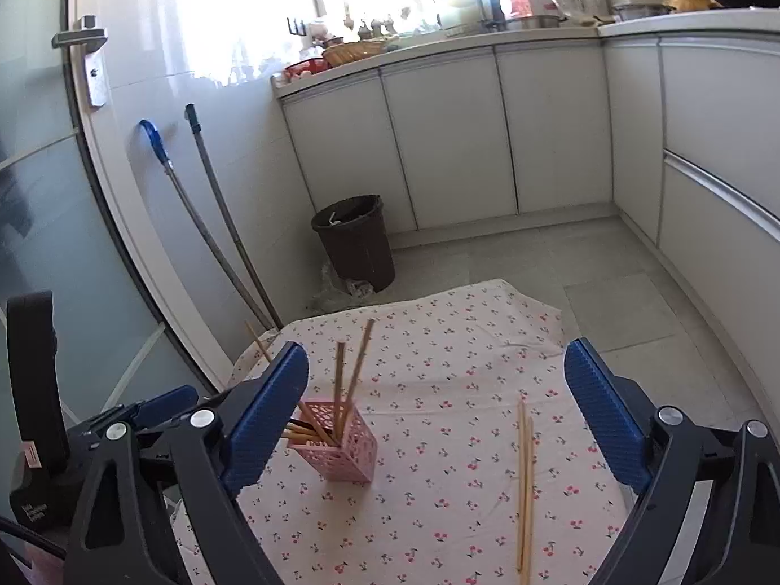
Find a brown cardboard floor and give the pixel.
No brown cardboard floor visible
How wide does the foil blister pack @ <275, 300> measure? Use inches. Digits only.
No foil blister pack in view
Can you tell whether the bin @ <356, 241> is broader than 20 inches? (yes/no)
No
